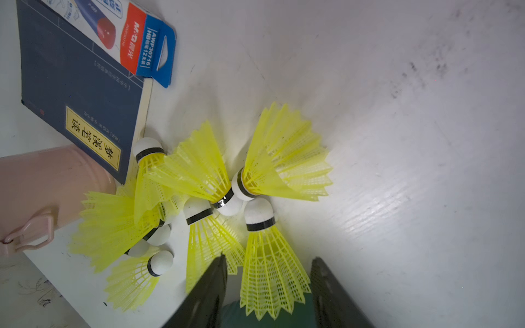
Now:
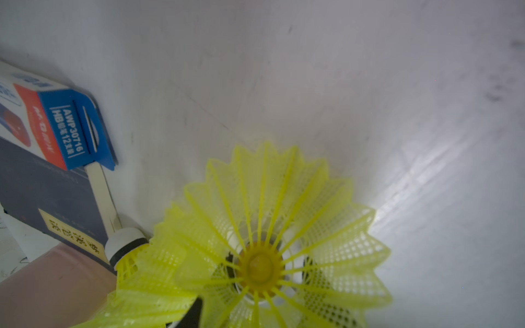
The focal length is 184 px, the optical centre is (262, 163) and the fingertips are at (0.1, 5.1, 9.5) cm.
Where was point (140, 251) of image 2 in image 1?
[161, 155]
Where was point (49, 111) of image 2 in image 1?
[146, 29]
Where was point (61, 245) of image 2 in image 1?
[72, 146]
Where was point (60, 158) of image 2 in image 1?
[135, 64]
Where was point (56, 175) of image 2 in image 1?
[111, 79]
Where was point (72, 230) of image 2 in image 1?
[94, 132]
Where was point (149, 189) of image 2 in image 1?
[186, 110]
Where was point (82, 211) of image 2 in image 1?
[119, 115]
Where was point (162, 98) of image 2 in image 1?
[228, 49]
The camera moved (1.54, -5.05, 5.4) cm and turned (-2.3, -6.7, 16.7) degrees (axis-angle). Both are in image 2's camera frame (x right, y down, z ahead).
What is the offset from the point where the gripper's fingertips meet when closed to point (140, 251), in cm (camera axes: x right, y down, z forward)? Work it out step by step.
Same point in image 1: (161, 155)
Lens distortion: small, but non-square pixels can throw off triangulation
Depth by eye ~ 14.0 cm
Right of the camera ~ -9.3 cm
Down from the camera ~ 6.3 cm
From the fingertips = (right, down, depth) - fingertips = (-9.3, 6.3, 14.0) - (0.1, 5.1, 9.5) = (-9.4, 1.2, 4.5) cm
Between the fingers? no
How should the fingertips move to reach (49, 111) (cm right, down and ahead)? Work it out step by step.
Same point in image 1: (146, 29)
Lens distortion: small
With the camera's turn undone = (146, 29) rotated by (2.3, 6.7, -16.7) degrees = (139, 63)
Disparity in x = 139 - 49 = 90 px
Pixels from centre = 139 - 262 = -123 px
Depth = (focal length * move right - pixels from centre * move ahead) / disparity = (184 * 1.54 - (-123) * 5.4) / 90 = (283.36 - (-664.2)) / 90 = 947.56 / 90 = 10.5 cm
Right of the camera ~ -12.2 cm
Down from the camera ~ -2.8 cm
From the fingertips = (right, down, depth) - fingertips = (-12.2, -2.8, 10.5) - (0.1, 5.1, 9.5) = (-12.3, -7.9, 1.0) cm
Between the fingers? no
